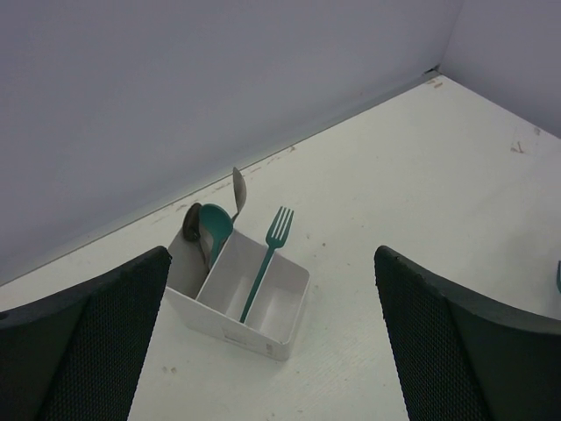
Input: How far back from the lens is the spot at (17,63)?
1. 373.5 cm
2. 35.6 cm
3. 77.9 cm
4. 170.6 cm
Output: 2. 35.6 cm
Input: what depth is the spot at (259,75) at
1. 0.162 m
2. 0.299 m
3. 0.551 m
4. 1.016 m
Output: 3. 0.551 m
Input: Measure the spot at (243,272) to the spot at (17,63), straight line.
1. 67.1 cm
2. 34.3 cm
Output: 2. 34.3 cm
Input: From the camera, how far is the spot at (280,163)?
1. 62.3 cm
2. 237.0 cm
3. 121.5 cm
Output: 1. 62.3 cm
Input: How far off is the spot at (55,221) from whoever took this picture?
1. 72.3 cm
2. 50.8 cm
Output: 2. 50.8 cm
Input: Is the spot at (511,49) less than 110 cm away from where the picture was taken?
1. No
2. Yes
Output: 2. Yes
